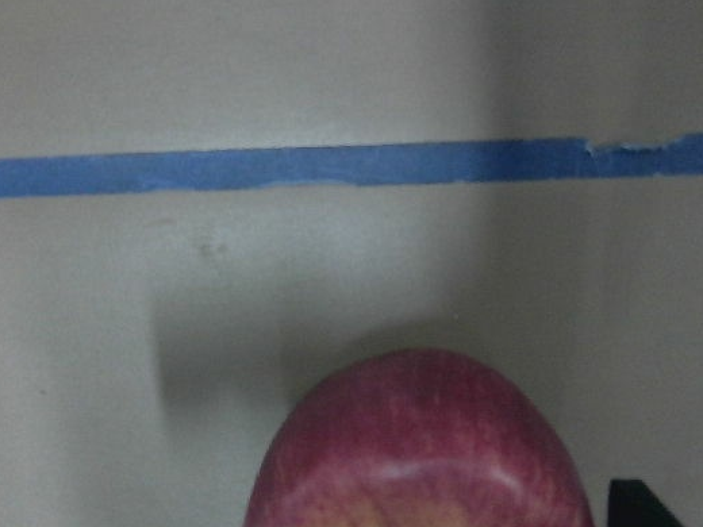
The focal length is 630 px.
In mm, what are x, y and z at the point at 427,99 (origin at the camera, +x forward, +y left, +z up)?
(151, -18, 39)

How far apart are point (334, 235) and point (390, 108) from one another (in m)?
0.03

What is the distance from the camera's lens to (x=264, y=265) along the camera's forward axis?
6.35 inches

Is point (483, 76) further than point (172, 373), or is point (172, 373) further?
point (172, 373)

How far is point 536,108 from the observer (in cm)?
14.9

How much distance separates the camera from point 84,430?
17.4cm

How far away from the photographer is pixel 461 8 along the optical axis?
146mm

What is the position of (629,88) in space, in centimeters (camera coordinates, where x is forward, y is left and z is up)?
(14.7, -6.5, 4.1)

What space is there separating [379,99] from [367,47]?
0.01 meters

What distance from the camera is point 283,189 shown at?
157 millimetres

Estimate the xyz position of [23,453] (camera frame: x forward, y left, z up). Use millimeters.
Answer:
(177, 92, -53)

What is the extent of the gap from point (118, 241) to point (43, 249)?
0.066ft

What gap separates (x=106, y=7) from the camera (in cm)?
15.2

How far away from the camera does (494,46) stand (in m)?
0.15

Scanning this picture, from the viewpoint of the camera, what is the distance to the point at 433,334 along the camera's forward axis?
16.2cm

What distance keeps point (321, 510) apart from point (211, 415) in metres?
0.05

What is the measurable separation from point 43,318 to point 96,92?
0.201 ft

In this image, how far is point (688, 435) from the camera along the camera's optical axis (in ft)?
0.53

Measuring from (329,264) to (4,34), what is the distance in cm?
9.7
